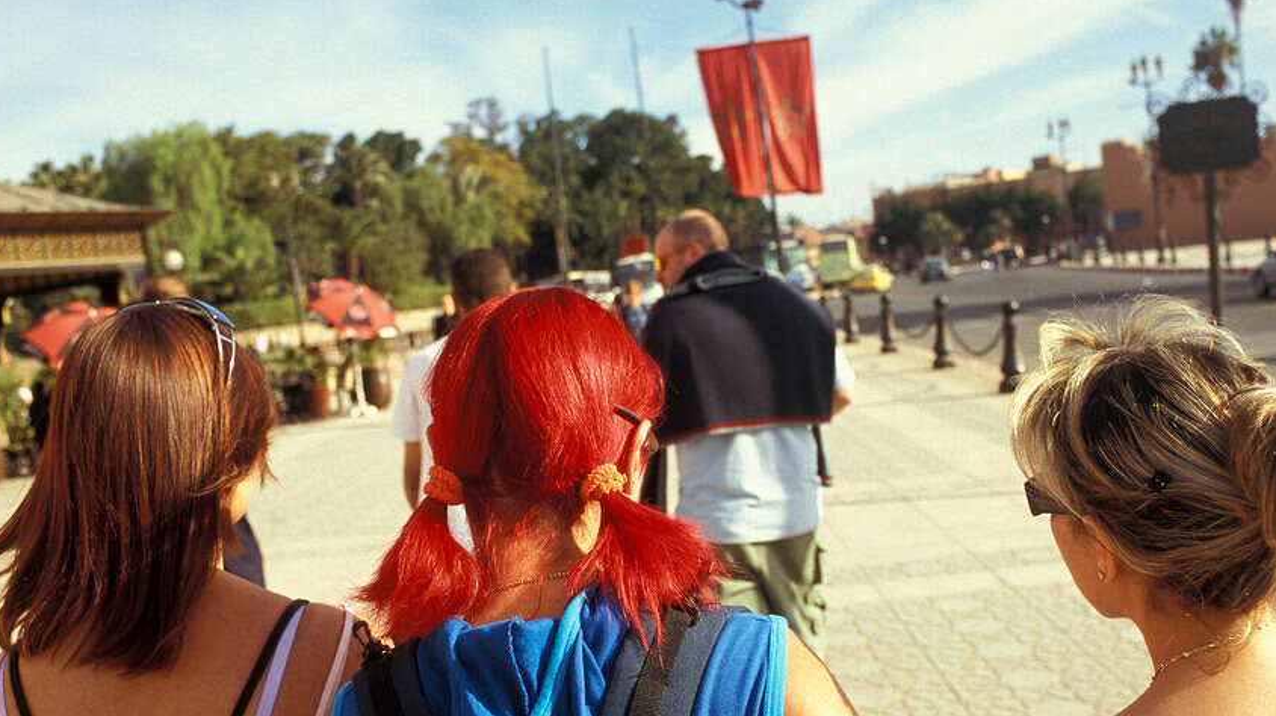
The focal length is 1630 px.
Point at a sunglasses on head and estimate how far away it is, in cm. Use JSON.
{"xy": [213, 325], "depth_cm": 146.2}
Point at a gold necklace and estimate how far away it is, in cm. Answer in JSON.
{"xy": [1207, 647], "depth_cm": 126.6}
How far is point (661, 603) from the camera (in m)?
1.216
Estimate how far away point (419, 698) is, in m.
1.184
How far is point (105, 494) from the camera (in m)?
1.371
